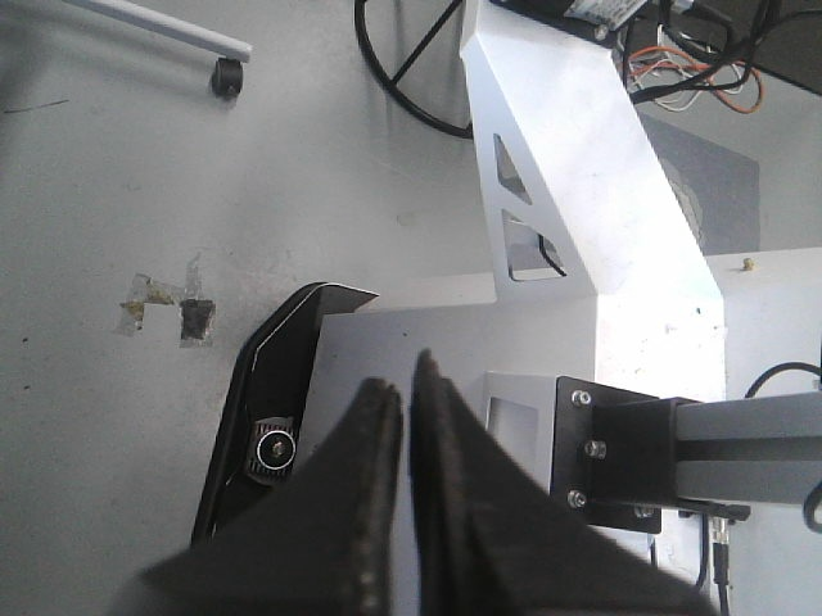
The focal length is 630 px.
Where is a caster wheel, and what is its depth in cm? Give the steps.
Pixel: (226, 77)
Opposite edges: (226, 58), (226, 98)
Span in the image = 98 − 58 = 40 px
Real span ≈ 6.5 cm
Depth = focal length × real span / span in the image = 630 × 6.5 / 40 = 102.4 cm
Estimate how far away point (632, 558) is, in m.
0.07
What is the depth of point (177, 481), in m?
0.93
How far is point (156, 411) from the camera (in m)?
0.94
